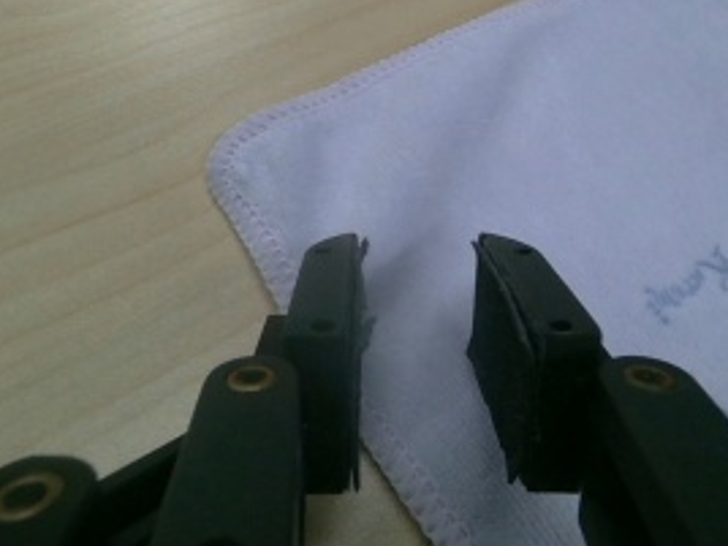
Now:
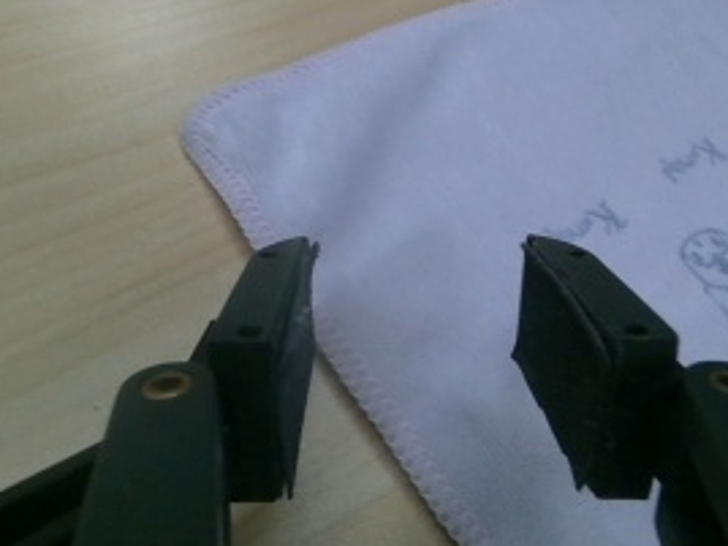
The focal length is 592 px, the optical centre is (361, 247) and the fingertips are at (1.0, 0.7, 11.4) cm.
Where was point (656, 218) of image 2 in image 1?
out of view
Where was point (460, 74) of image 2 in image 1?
[539, 87]
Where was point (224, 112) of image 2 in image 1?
[258, 147]
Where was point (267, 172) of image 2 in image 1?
[307, 226]
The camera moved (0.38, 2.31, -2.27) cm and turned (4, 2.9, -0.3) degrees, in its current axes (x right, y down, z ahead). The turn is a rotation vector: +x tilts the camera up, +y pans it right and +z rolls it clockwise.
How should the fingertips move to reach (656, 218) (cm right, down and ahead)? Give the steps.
Match in image 1: out of view, so can't triangulate
Depth ≈ 17.4 cm
Right of the camera = (x - centre x) * depth / focal length = (656 - 361) * 17.4 / 592 = 8.7 cm
Down from the camera = (y - centre y) * depth / focal length = (218 - 247) * 17.4 / 592 = -0.9 cm
From the fingertips = (right, down, depth) - fingertips = (8.7, -0.9, 17.4) - (1.0, 0.7, 11.4) = (7.7, -1.6, 6.0) cm
Between the fingers? no
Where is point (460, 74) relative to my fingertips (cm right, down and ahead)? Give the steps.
Match in image 1: (539, 87)
Lens distortion: small
With the camera's turn undone = (539, 87) rotated by (-4, -2.9, 0.3) degrees = (505, 133)
Parallax in y = 133 - 74 = 59 px
Pixels from centre = 133 - 247 = -114 px
Depth = (focal length * move down - pixels from centre * move ahead) / parallax = (592 * 2.31 - (-114) * (-2.27)) / 59 = (1367.52 - 258.78) / 59 = 1108.74 / 59 = 18.8 cm
Right of the camera = (x - centre x) * depth / focal length = (460 - 361) * 18.8 / 592 = 3.1 cm
Down from the camera = (y - centre y) * depth / focal length = (74 - 247) * 18.8 / 592 = -5.5 cm
From the fingertips = (right, down, depth) - fingertips = (3.1, -5.5, 18.8) - (1.0, 0.7, 11.4) = (2.1, -6.2, 7.4) cm
Between the fingers? no
